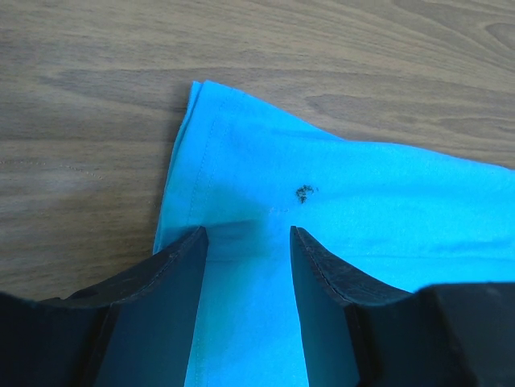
Right now, the cloth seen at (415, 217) is 12.3cm from the gripper tips.
